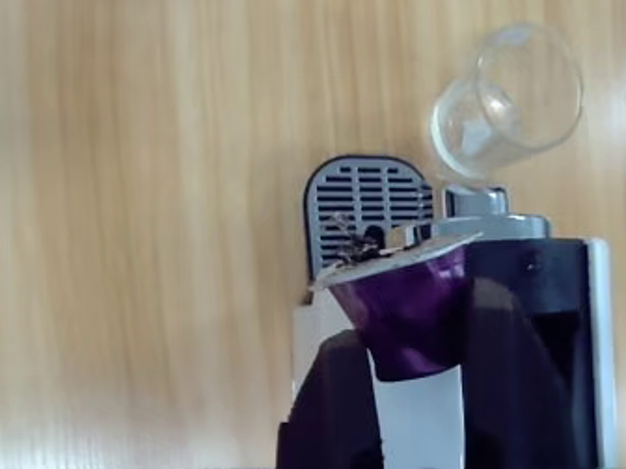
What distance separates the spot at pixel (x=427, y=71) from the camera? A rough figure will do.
41 centimeters.
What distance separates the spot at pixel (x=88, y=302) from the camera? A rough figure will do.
35 centimeters.
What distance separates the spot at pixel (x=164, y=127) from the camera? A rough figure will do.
37 centimeters.
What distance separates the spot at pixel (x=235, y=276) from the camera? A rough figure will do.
37 centimeters.
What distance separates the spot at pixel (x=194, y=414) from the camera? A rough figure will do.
35 centimeters.
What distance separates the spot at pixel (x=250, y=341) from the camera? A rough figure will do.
36 centimeters.
